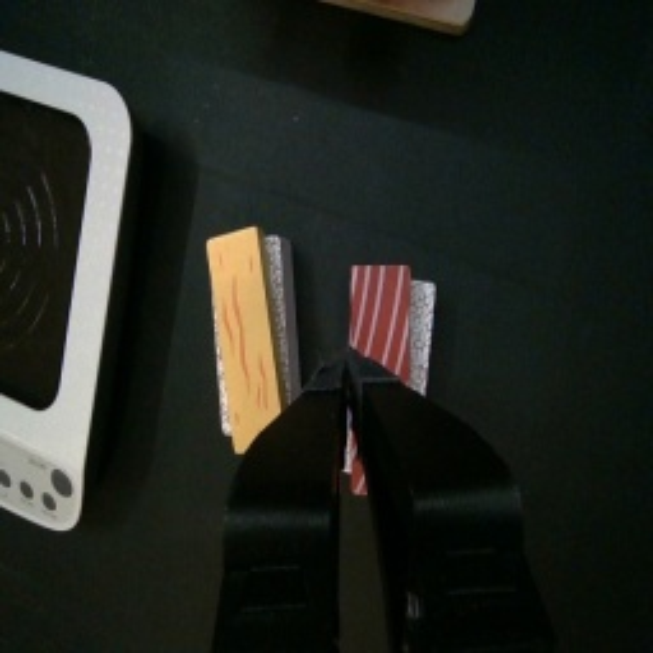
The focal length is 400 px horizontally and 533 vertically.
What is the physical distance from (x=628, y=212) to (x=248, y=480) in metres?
0.18

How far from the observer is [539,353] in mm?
181

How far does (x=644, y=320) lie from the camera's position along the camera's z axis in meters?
0.17

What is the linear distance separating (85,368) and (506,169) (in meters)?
0.21

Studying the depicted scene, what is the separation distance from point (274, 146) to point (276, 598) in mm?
174

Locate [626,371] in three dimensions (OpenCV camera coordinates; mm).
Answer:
(131, 14, 173)

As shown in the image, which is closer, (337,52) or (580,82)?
(580,82)

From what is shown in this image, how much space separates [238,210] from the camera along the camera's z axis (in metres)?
0.21

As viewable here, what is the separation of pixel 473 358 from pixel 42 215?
219 millimetres

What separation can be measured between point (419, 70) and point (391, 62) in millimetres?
14

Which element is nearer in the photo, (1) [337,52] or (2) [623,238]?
(2) [623,238]

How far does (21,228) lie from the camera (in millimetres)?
204

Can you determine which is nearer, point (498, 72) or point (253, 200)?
point (498, 72)

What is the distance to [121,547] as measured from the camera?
23.8 cm

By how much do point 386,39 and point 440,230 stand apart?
0.07 metres

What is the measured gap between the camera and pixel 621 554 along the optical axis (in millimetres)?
176

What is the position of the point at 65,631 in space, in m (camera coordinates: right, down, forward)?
(-0.165, 0.144, 0.251)

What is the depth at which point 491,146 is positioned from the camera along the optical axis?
0.597ft

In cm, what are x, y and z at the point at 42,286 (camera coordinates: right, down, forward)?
(-14.5, -1.6, 20.2)

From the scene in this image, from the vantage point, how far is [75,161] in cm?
19.4

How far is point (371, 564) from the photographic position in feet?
0.67
